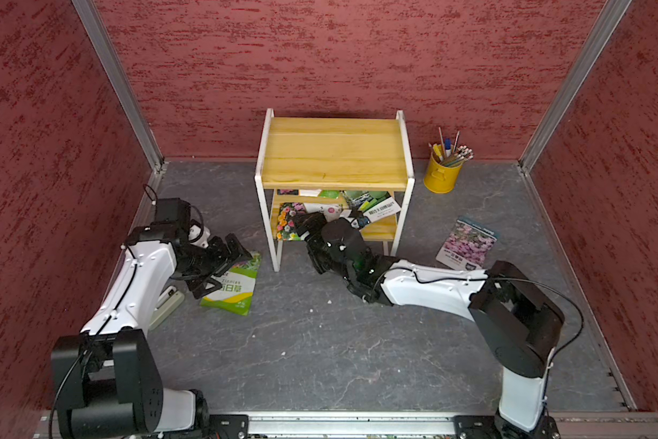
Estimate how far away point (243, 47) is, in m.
0.970
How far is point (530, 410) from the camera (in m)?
0.597
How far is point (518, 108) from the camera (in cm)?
112.1
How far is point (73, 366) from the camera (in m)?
0.414
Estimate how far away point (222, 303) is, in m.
0.927
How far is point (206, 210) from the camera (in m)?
1.110
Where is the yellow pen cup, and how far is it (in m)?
(443, 173), 1.088 m
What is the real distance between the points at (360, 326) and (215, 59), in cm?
75.4
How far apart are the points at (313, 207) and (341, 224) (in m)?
0.216
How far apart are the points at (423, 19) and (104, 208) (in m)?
0.919
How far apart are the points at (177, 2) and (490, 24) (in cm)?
73.5
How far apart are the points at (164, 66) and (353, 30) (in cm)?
49.9
